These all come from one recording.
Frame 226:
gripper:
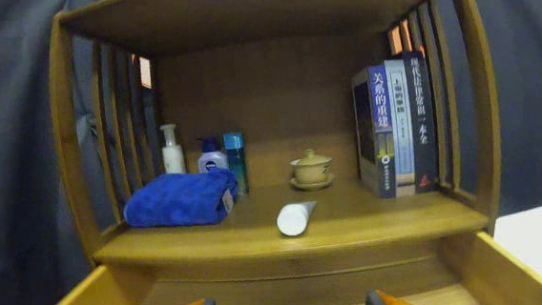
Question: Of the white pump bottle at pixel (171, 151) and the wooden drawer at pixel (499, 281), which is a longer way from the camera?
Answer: white pump bottle

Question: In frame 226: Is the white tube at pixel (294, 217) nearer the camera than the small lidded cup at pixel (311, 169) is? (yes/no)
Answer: yes

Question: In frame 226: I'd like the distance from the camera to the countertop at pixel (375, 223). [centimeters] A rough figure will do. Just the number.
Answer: 40

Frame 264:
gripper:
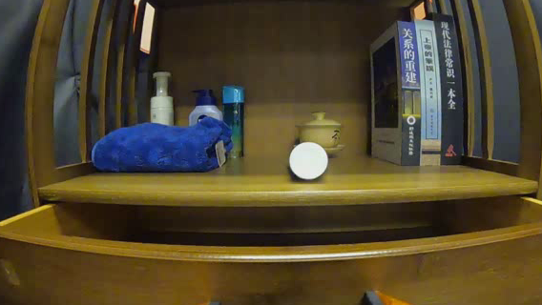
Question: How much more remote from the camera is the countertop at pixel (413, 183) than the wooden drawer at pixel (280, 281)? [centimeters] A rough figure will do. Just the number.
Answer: 15

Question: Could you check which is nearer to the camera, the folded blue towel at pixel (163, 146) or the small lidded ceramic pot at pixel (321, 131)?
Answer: folded blue towel

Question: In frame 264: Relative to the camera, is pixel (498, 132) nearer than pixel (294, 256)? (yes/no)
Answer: no

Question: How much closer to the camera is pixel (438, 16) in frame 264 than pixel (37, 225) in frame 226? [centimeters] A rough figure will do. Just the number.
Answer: 41

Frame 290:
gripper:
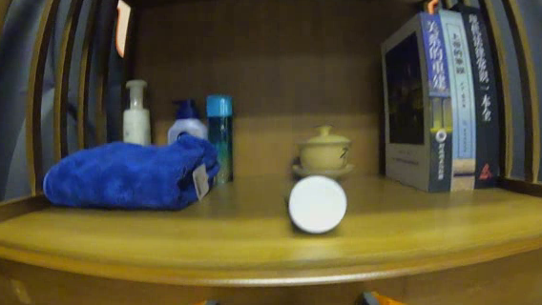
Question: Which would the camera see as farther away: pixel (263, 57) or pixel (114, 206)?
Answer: pixel (263, 57)

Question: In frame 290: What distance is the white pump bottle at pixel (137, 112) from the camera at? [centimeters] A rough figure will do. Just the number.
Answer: 49

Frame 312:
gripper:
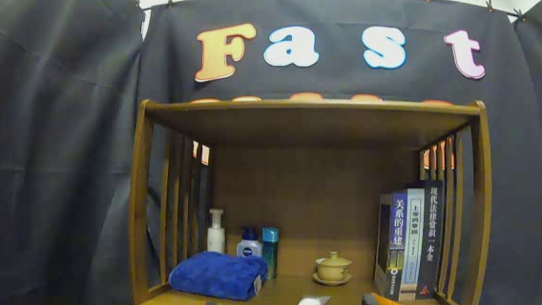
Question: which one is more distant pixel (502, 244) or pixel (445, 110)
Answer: pixel (502, 244)

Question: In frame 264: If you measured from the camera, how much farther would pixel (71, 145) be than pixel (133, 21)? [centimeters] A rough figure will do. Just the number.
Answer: 48

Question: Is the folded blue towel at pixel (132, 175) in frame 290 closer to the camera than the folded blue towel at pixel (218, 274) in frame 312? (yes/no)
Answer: yes

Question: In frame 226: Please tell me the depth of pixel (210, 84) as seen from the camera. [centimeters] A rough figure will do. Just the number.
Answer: 72

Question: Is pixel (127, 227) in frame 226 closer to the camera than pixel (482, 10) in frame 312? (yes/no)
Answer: yes

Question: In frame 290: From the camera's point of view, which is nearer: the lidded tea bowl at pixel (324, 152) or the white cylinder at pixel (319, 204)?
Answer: white cylinder

